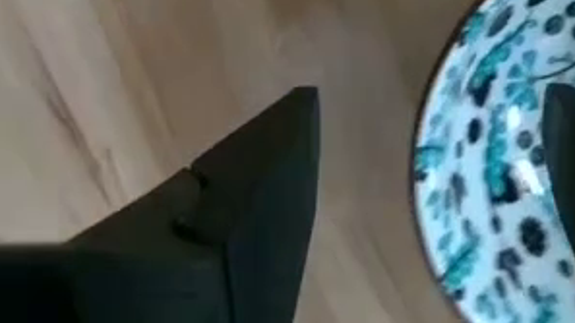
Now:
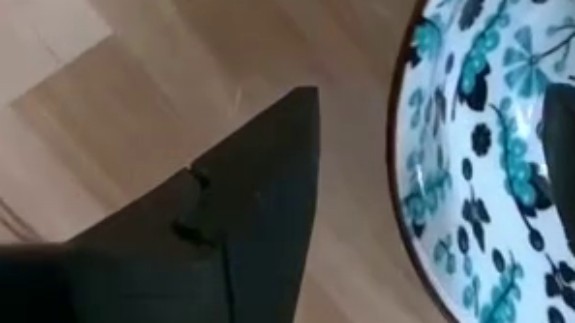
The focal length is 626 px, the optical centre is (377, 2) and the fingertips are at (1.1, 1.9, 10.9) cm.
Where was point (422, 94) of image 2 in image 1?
[455, 72]
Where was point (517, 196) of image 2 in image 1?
[490, 186]
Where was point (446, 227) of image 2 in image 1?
[439, 184]
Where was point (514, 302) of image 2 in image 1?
[471, 262]
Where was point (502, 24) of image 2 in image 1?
[516, 42]
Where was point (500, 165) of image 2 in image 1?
[483, 156]
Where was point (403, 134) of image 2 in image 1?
[436, 91]
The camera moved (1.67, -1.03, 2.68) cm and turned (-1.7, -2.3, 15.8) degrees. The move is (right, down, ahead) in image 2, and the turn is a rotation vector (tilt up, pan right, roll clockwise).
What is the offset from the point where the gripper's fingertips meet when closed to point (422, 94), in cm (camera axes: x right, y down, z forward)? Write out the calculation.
Match in image 1: (455, 72)
Lens distortion: small
Without the rotation = (455, 72) rotated by (1.7, 2.3, -15.8) degrees = (494, 26)
Parallax in x = 494 - 422 = 72 px
Pixels from centre = 494 - 377 = 117 px
Depth = (focal length * move right - pixels from centre * move ahead) / parallax = (626 * 1.67 - 117 * 2.68) / 72 = (1045.42 - 313.56) / 72 = 731.86 / 72 = 10.2 cm
Right of the camera = (x - centre x) * depth / focal length = (422 - 377) * 10.2 / 626 = 0.7 cm
Down from the camera = (y - centre y) * depth / focal length = (94 - 2) * 10.2 / 626 = 1.5 cm
Offset = (right, down, depth) - fingertips = (0.7, 1.5, 10.2) - (1.1, 1.9, 10.9) = (-0.4, -0.4, -0.7) cm
If I closed now, would that point be between the fingertips? yes
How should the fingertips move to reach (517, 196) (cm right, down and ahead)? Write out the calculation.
Match in image 1: (490, 186)
Lens distortion: small
Without the rotation = (490, 186) rotated by (1.7, 2.3, -15.8) degrees = (558, 127)
Parallax in y = 127 - 196 = -69 px
Pixels from centre = 127 - 2 = 125 px
Depth = (focal length * move down - pixels from centre * move ahead) / parallax = (626 * (-1.03) - 125 * 2.68) / (-69) = (-644.78 - 335) / (-69) = -979.78 / (-69) = 14.2 cm
Right of the camera = (x - centre x) * depth / focal length = (517 - 377) * 14.2 / 626 = 3.2 cm
Down from the camera = (y - centre y) * depth / focal length = (196 - 2) * 14.2 / 626 = 4.4 cm
Offset = (right, down, depth) - fingertips = (3.2, 4.4, 14.2) - (1.1, 1.9, 10.9) = (2.1, 2.5, 3.3) cm
If I closed now, would that point be between the fingertips? no
